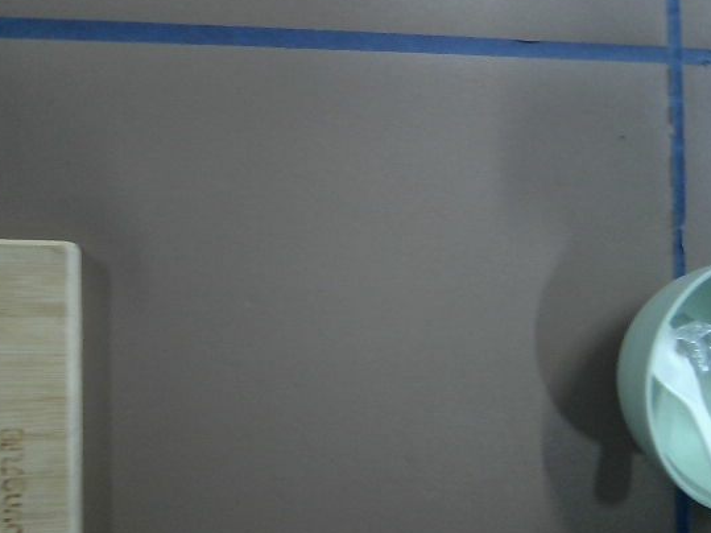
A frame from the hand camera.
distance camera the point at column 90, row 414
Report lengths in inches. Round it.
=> About 12 in.
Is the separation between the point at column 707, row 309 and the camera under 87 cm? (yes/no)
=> yes
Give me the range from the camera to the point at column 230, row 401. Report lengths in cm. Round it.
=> It's about 31 cm away.
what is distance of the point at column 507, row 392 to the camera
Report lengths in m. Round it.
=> 0.35 m from the camera.
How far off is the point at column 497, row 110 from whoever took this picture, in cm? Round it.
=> About 35 cm.
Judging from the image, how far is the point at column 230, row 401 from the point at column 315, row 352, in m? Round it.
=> Approximately 0.05 m.
